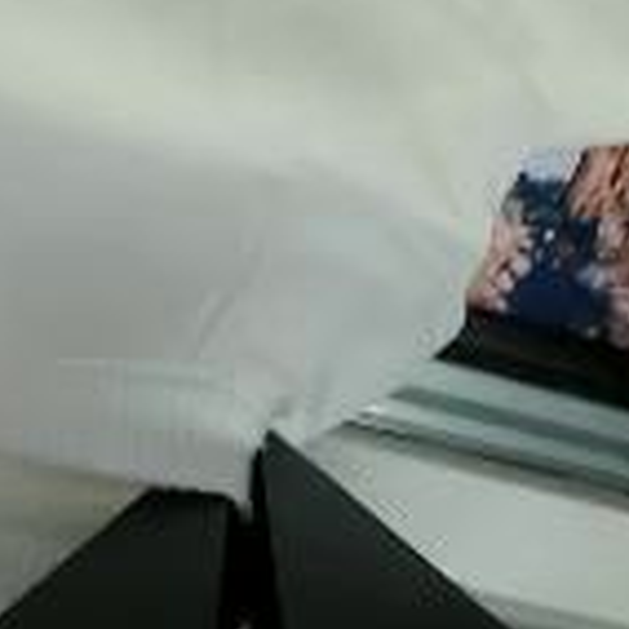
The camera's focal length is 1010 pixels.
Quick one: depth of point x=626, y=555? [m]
Around 0.485 metres.
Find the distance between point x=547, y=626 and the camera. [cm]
Around 49.9 centimetres.
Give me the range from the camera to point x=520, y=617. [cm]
Around 49.5 centimetres.
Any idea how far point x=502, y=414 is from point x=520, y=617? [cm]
Around 11.4 centimetres.
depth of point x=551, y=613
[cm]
Around 49.5 centimetres.
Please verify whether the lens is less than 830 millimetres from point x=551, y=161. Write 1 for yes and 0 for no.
1
